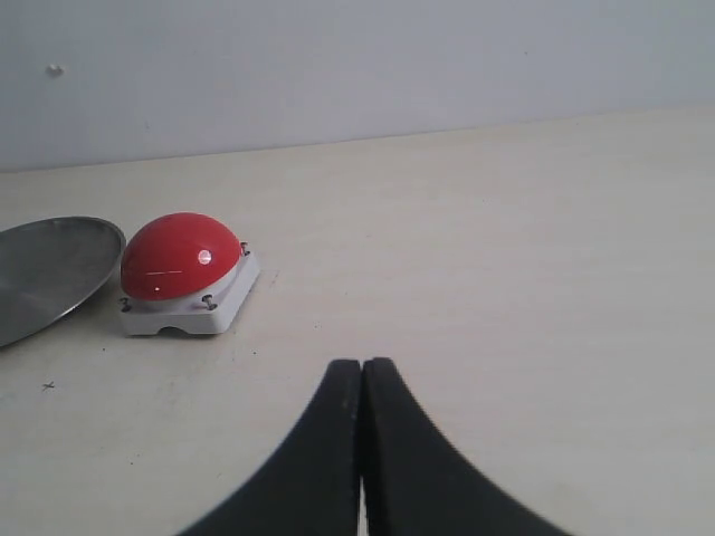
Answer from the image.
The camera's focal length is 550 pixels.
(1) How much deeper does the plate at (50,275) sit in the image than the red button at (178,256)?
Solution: 113 mm
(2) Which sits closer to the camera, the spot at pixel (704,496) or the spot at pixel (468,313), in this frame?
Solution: the spot at pixel (704,496)
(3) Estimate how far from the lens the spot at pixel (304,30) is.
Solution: 638 mm
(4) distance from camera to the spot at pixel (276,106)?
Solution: 697 mm
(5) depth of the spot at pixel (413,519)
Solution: 63 mm
